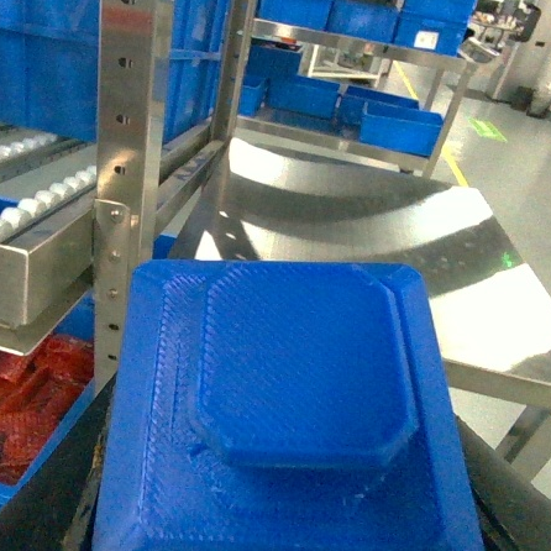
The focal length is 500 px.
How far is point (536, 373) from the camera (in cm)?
56.5
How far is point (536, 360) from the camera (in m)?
0.586
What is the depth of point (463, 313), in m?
0.653
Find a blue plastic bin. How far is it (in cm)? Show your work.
Position in the image: (252, 439)
Edges: (115, 405), (450, 405)
Size in pixels = 450 - 115 = 335 px
Real size ≈ 4.3 cm
Distance from the camera = focal length × real size / size in pixels = 500 × 4.3 / 335 = 6.4 cm
